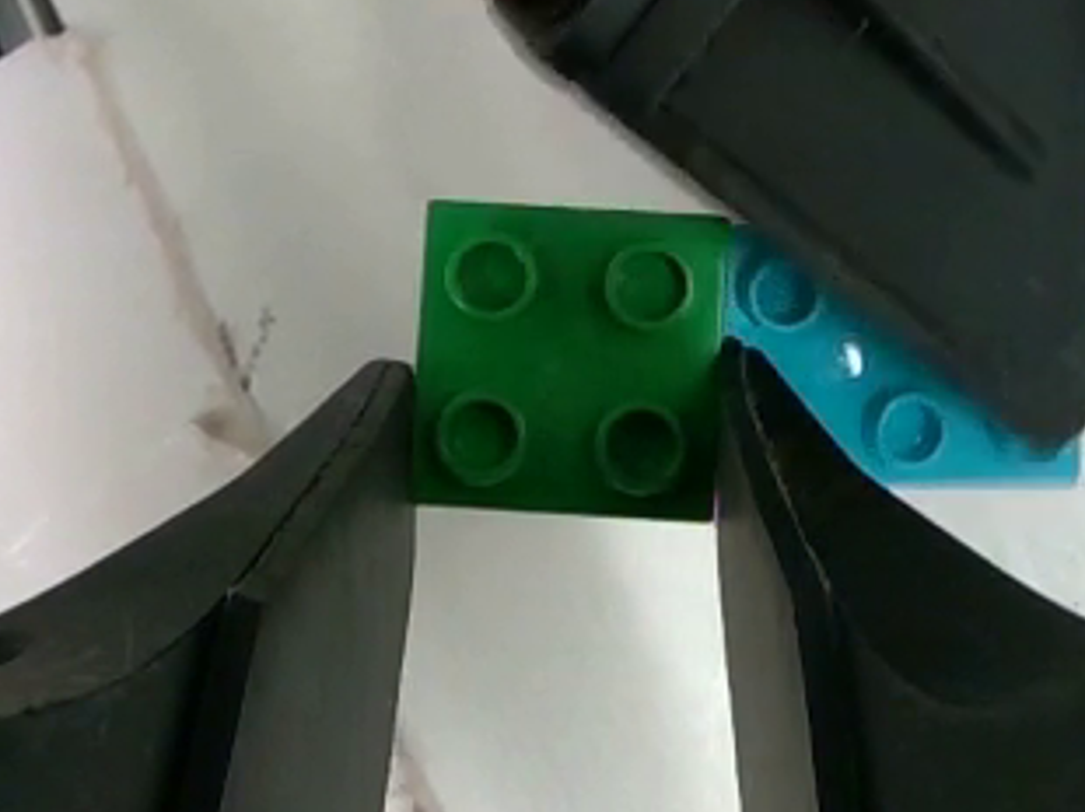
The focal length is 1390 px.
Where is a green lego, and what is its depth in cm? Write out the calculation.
Pixel: (575, 320)
Edges: (560, 512), (579, 212)
Span in pixels = sqrt((579 - 560)^2 + (512 - 212)^2) = 301 px
Physical span ≈ 3.0 cm
Depth = focal length * physical span / span in pixels = 1390 * 3.0 / 301 = 13.9 cm
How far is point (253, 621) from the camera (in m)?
0.080
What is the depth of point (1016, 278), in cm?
14.8
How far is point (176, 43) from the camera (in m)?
0.278
